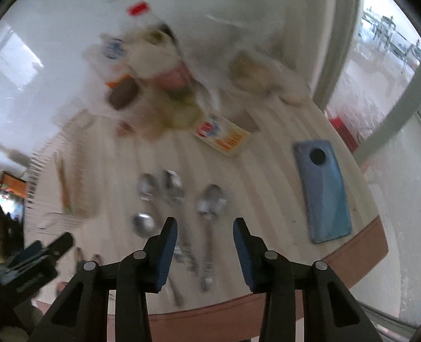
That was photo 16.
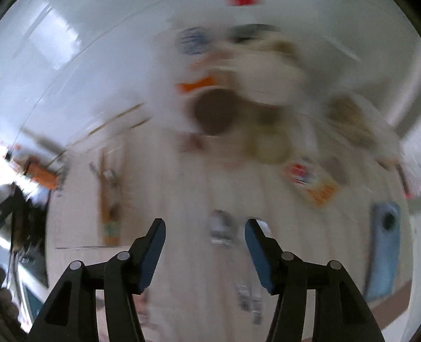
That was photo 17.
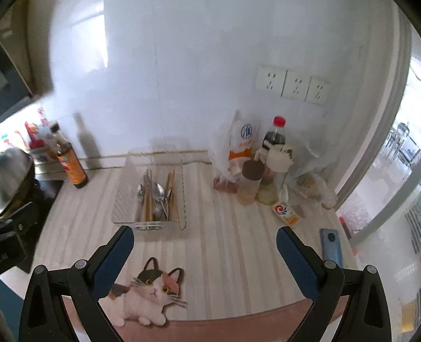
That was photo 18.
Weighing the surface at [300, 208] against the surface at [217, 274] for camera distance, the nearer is the surface at [217, 274].
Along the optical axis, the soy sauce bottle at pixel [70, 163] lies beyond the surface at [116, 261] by 13.5 in.
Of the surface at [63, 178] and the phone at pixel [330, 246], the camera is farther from the surface at [63, 178].
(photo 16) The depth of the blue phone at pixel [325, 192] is 8.3 in.
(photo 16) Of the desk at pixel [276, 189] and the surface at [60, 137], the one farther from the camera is the surface at [60, 137].
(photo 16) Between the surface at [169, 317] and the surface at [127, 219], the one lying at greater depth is the surface at [127, 219].
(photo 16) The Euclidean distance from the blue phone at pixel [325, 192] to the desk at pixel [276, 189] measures 3.0 in.
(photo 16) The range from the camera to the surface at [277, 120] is 10.8 in.
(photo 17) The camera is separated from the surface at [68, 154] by 15.8 in.
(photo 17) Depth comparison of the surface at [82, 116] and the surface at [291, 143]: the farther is the surface at [82, 116].
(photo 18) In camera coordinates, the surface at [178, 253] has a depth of 14.6 in.
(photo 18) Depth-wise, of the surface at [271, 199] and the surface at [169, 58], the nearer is the surface at [169, 58].
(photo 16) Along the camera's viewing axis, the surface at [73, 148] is 14.4 in out.
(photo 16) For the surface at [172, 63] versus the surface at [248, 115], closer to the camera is the surface at [172, 63].
